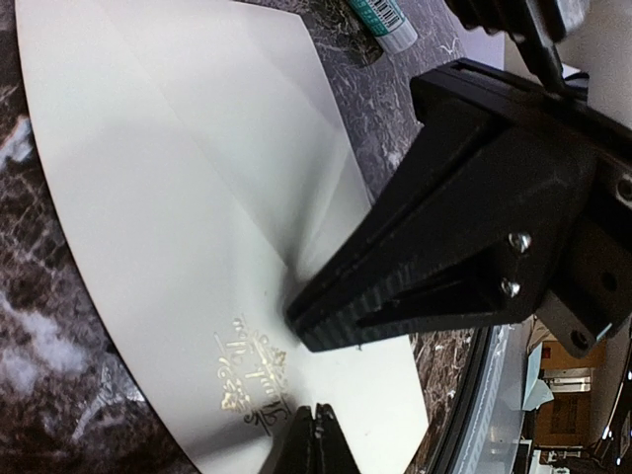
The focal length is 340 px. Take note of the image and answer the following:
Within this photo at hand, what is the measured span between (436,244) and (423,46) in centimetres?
26.4

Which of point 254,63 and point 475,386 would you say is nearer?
point 254,63

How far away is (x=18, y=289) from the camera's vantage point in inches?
1.85

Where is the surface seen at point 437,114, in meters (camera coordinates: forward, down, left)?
(0.089, -0.036, -0.038)

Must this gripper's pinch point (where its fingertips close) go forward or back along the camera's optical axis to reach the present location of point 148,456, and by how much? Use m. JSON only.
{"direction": "back", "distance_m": 0.032}

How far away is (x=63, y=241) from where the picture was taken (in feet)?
0.181

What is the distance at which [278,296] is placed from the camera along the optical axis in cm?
9.6

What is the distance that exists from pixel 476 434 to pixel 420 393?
0.151m

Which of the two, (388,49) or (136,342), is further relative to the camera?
(388,49)

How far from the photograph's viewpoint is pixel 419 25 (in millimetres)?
269

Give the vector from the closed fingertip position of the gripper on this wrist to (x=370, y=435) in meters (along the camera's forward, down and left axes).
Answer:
(0.030, 0.028, -0.024)

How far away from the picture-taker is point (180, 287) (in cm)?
7.4

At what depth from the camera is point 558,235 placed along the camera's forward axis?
0.070 meters

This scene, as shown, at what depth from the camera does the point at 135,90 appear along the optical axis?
6.9cm

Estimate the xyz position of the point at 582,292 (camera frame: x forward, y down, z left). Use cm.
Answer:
(8.0, 1.7, -8.5)

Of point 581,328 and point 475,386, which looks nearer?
point 581,328

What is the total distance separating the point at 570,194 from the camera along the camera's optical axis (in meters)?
0.060

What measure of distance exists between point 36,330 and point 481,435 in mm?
347

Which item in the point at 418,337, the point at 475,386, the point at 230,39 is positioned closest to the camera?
the point at 230,39

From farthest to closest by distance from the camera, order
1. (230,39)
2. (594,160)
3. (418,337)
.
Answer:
1. (418,337)
2. (230,39)
3. (594,160)

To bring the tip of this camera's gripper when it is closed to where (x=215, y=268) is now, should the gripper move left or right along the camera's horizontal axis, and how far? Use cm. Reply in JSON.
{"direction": "left", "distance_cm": 2.5}

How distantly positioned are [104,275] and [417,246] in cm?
6.9

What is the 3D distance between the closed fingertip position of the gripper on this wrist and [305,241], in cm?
5.5

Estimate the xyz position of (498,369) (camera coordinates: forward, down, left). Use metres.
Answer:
(0.312, 0.144, -0.209)

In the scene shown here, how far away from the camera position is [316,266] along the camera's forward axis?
0.111 meters

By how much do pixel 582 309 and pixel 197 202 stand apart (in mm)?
115
